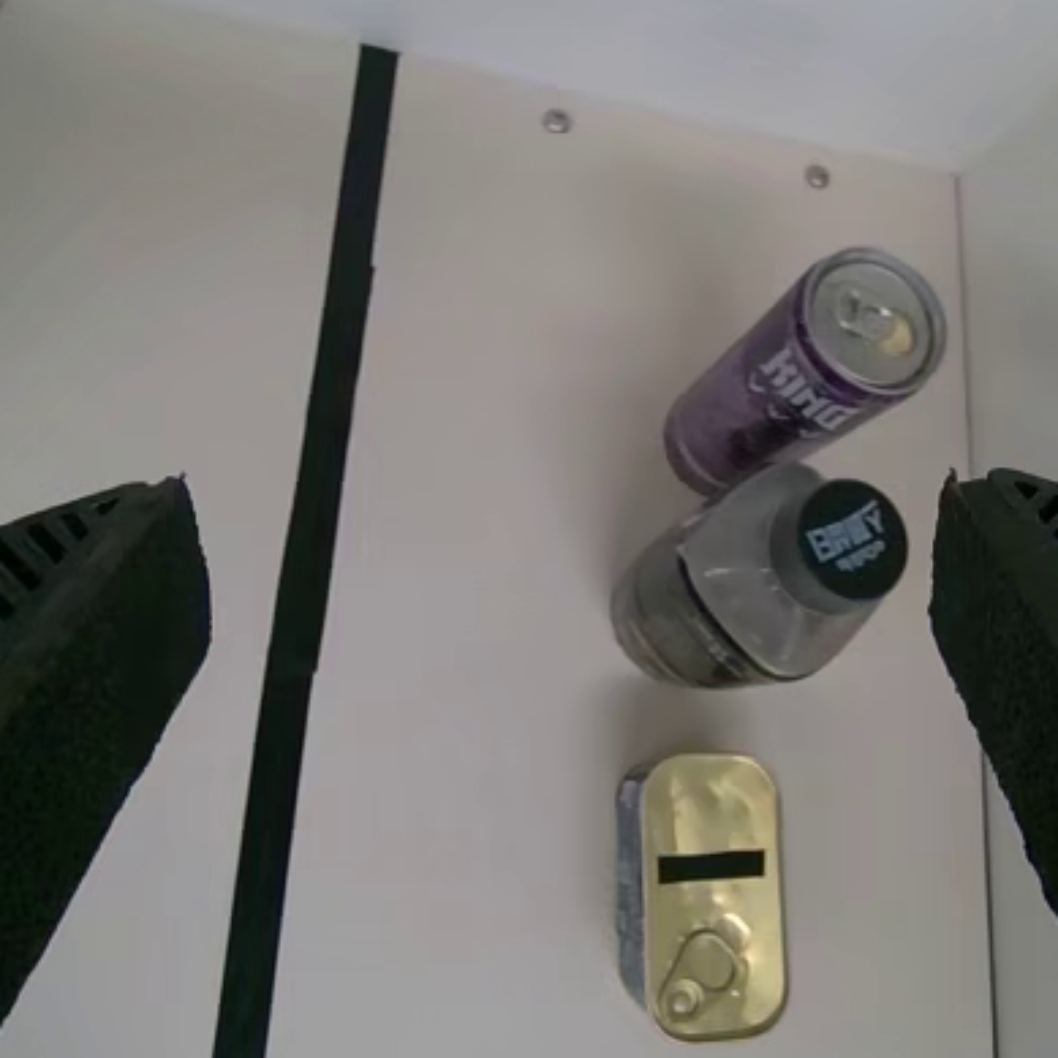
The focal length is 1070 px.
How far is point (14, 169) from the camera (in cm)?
44.4
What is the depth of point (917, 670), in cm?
50.0
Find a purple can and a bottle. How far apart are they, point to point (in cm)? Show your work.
Purple can: at (852, 341), depth ≈ 36.1 cm
Bottle: at (757, 588), depth ≈ 34.5 cm
Difference in the image plane ≈ 8.8 cm
Depth difference = 36.1 − 34.5 = 1.6 cm
Distance = √(difference in the image plane² + depth difference²) = √(8.8² + 1.6²) = 8.9 cm
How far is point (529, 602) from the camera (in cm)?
45.6
